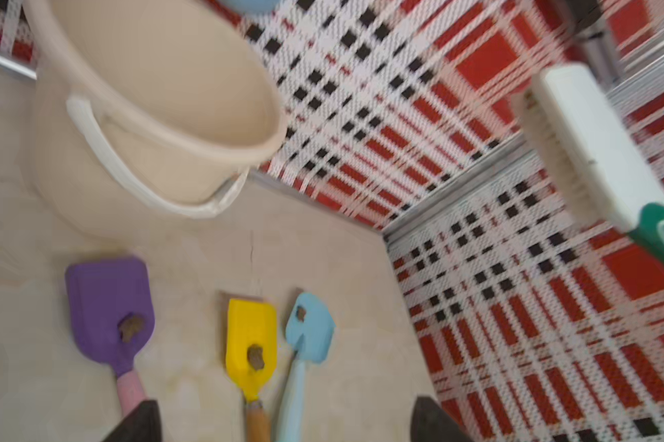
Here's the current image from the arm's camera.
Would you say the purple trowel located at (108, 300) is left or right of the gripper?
left

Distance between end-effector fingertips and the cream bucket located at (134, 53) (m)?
0.372

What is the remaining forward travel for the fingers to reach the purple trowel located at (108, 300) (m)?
0.190

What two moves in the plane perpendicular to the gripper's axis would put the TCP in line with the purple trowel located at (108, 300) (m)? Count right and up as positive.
(-0.162, -0.115)

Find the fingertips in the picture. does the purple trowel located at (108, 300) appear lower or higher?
higher

